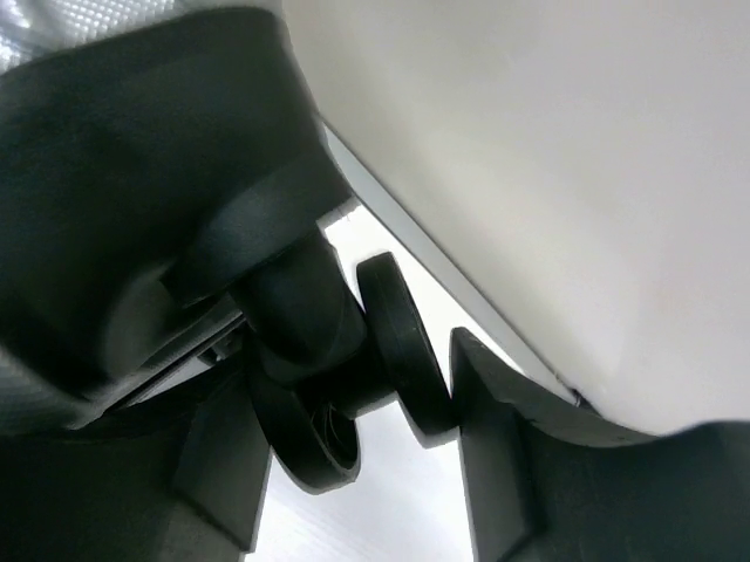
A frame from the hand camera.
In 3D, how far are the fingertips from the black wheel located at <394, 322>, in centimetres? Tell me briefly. My estimate: 4.3 centimetres.
